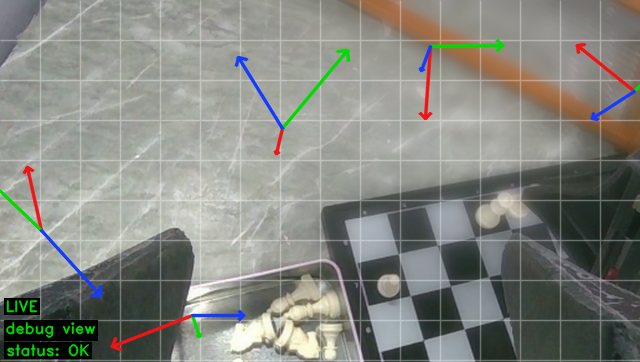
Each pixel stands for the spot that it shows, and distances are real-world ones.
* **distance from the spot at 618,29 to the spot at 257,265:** 44.4 cm.
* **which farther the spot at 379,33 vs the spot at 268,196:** The spot at 379,33.
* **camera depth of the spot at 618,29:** 53.3 cm.
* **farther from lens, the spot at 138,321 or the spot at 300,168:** The spot at 300,168.
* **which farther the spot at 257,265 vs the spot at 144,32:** The spot at 144,32.
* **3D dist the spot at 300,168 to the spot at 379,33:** 15.9 cm.
